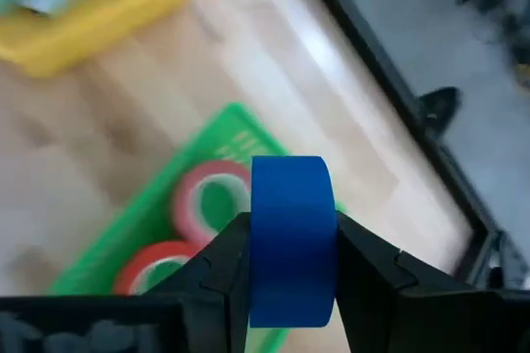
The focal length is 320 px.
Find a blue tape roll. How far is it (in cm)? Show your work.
Pixel: (292, 206)
Edges: (293, 157), (293, 327)
Size in the image = 327 − 157 = 170 px
Physical size ≈ 5.5 cm
Depth = focal length × physical size ÷ size in the image = 320 × 5.5 ÷ 170 = 10.4 cm
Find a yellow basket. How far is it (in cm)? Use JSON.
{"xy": [44, 43], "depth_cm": 15.0}
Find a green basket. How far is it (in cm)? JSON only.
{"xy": [232, 138], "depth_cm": 24.8}
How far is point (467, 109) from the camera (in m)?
2.02
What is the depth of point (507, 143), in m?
2.17
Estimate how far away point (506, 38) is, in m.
2.43
